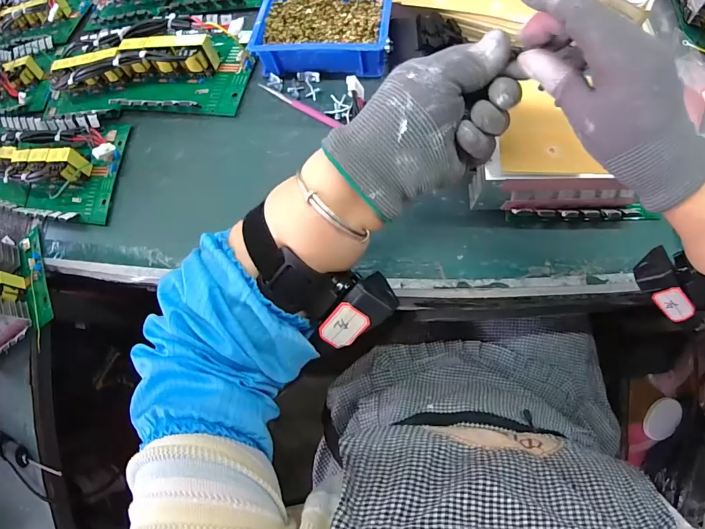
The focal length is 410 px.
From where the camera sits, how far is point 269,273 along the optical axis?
25.9 centimetres

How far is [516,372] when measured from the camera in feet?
1.544

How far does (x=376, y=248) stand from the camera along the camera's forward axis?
0.381 m

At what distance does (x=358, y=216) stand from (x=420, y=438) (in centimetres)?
16.4

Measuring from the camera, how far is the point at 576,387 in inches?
17.89

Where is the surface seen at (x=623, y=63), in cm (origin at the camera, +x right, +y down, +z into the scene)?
(12.5, -9.4, 14.8)

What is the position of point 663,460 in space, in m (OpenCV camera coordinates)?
(0.605, 0.451, 0.615)

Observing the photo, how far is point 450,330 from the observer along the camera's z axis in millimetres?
548

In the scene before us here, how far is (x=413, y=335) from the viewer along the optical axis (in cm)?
58.0

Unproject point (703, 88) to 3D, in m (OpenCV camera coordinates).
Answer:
(0.411, -0.204, 0.325)

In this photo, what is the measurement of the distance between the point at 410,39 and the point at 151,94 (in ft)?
1.079

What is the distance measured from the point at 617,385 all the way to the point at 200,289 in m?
0.815

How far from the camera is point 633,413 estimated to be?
26.57 inches

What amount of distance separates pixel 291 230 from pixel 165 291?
4.21 inches

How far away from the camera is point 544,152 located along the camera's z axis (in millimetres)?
286

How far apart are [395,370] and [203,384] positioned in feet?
1.002

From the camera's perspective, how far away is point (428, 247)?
37.6cm
